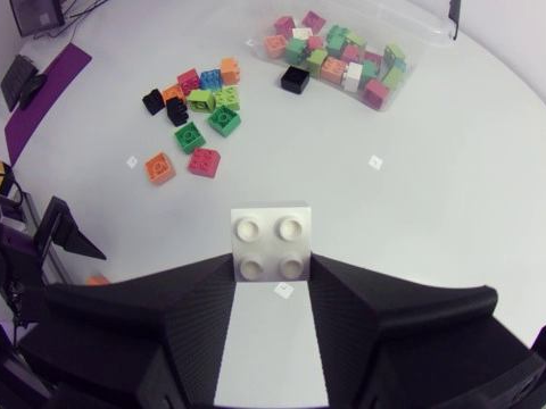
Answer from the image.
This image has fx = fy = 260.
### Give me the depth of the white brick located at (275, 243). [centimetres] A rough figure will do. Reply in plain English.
Seen from the camera, the white brick located at (275, 243) lies at a depth of 10 cm.

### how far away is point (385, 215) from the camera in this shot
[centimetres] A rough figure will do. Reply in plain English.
The distance between the lens and point (385, 215) is 30 cm.

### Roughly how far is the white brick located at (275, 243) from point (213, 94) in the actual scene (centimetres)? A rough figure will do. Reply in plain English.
The vector from the white brick located at (275, 243) to point (213, 94) has a length of 33 cm.

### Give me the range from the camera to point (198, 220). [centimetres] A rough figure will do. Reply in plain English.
Measured from the camera, point (198, 220) is 32 cm away.

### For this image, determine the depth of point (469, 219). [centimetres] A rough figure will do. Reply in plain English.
Point (469, 219) is at a depth of 28 cm.

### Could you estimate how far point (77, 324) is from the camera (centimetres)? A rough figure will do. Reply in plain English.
The depth of point (77, 324) is 4 cm.

